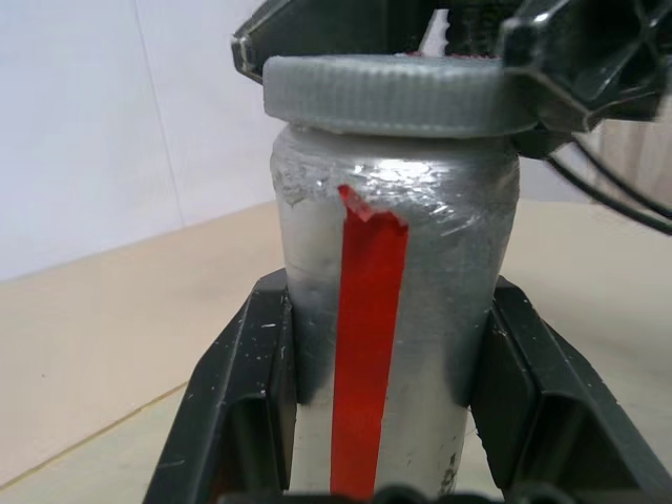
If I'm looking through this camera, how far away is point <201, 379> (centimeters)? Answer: Roughly 6.3 cm from the viewpoint.
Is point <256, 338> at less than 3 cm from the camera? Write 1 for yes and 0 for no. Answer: 0
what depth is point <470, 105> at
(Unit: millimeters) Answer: Somewhere near 54 mm.
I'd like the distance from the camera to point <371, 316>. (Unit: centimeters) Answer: About 6.4 cm from the camera.
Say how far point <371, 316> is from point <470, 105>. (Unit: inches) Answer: Straight line: 1.3 in.
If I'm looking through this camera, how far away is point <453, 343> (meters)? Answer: It's about 0.069 m away.
